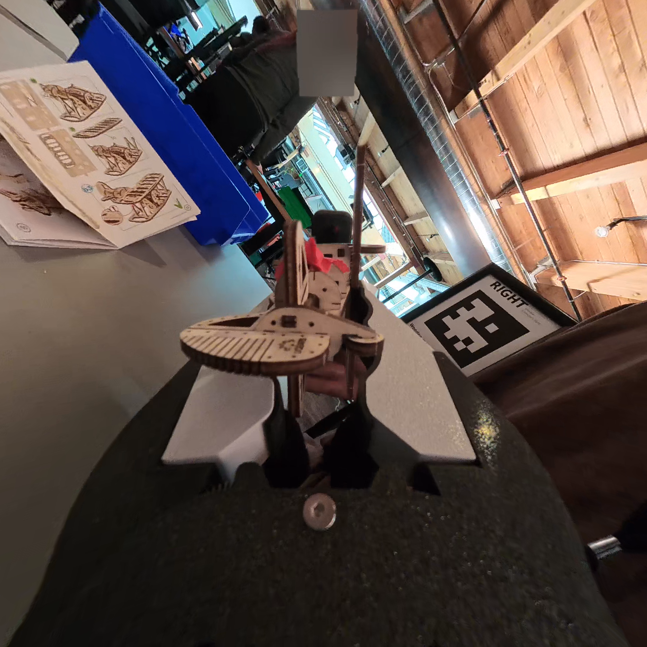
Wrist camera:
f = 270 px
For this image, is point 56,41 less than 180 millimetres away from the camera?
No
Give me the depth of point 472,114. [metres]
Looks like 3.413 metres.
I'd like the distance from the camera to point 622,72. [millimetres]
2097 millimetres, roughly.
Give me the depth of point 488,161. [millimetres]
I'd estimate 3624 millimetres.
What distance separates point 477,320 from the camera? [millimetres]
About 613 millimetres.
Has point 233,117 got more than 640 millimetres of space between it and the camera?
Yes
